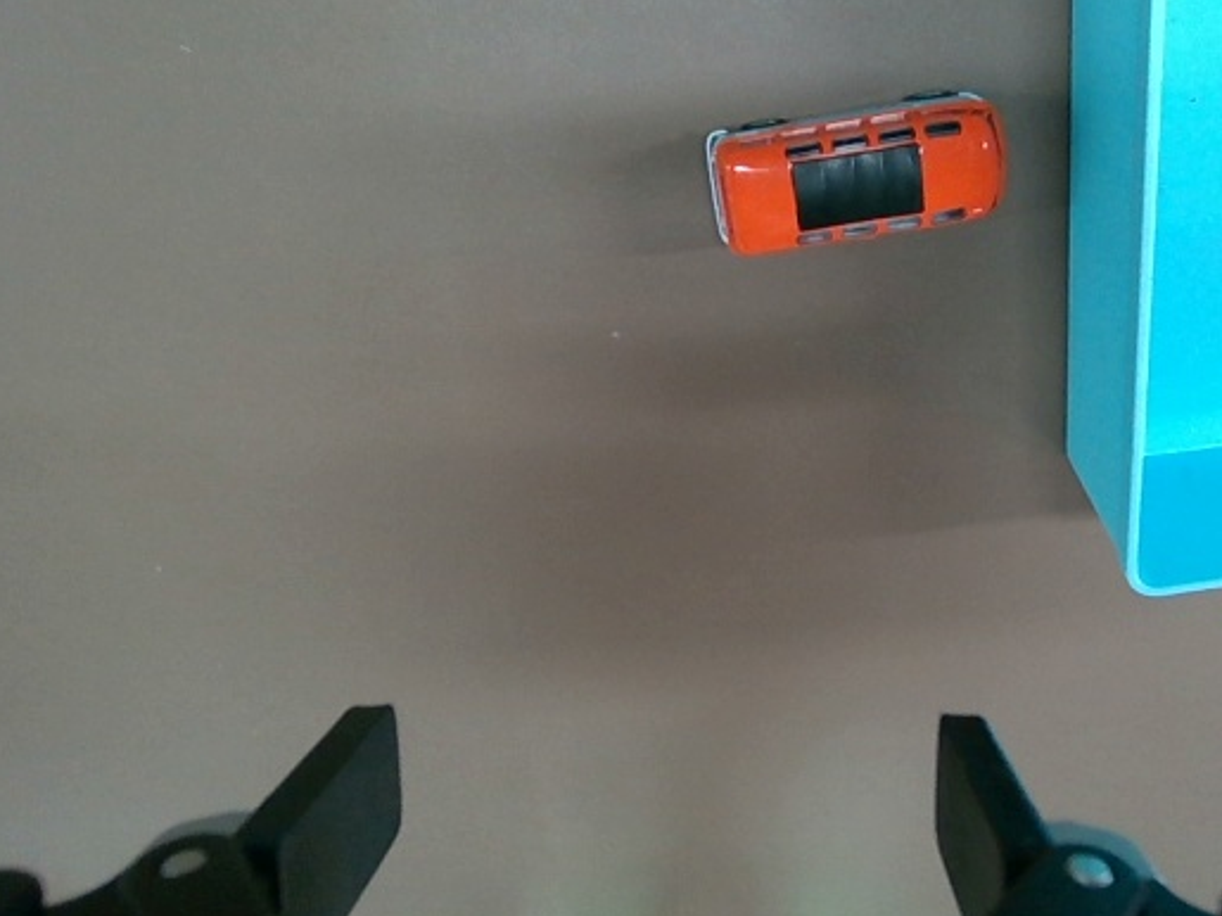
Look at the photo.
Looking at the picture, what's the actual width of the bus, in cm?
Close to 5.0 centimeters.
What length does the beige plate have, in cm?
No beige plate in view, so I can't say.
